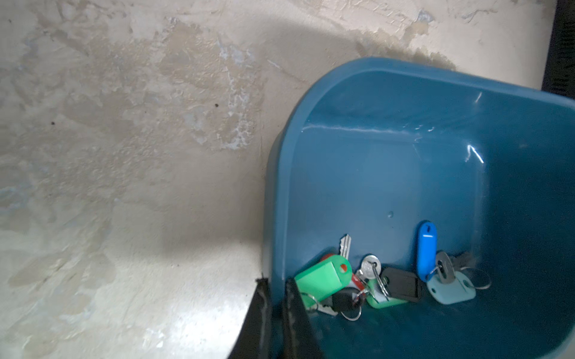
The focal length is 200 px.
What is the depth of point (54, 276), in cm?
11.3
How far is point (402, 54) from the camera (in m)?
0.193
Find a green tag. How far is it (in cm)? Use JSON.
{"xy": [320, 281], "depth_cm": 14.7}
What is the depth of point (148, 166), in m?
0.129
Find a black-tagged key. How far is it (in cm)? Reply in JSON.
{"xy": [404, 283], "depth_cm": 16.9}
